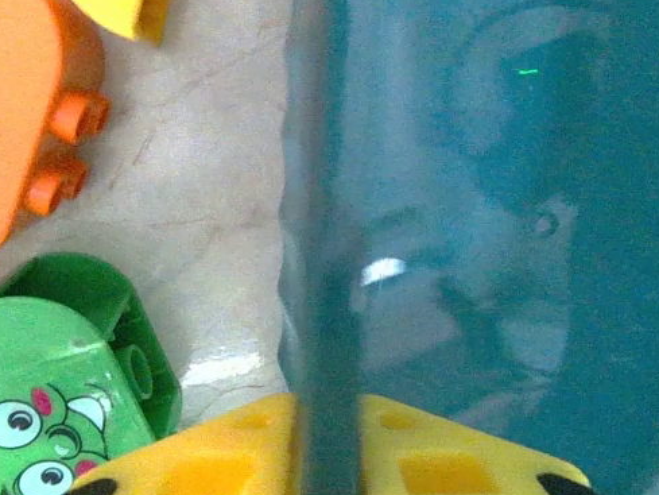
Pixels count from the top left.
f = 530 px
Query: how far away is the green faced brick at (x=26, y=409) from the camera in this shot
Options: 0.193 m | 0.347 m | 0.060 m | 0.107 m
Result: 0.107 m
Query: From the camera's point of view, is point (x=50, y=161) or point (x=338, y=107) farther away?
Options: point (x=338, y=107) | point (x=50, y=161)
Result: point (x=338, y=107)
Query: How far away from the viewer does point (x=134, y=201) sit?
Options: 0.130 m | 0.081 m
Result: 0.130 m
